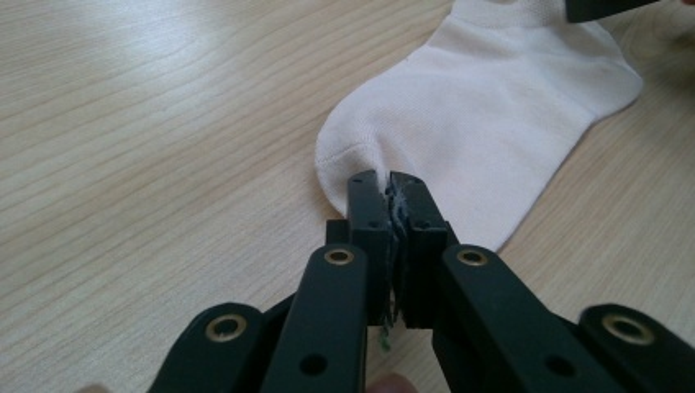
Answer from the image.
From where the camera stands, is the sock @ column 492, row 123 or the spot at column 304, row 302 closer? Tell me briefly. the spot at column 304, row 302
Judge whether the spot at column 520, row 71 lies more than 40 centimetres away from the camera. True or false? false
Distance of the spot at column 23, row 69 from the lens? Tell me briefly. I'd estimate 13.7 centimetres.
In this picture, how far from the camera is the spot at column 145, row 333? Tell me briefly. It's about 9.7 centimetres away.
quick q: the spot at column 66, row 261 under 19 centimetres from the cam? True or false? true
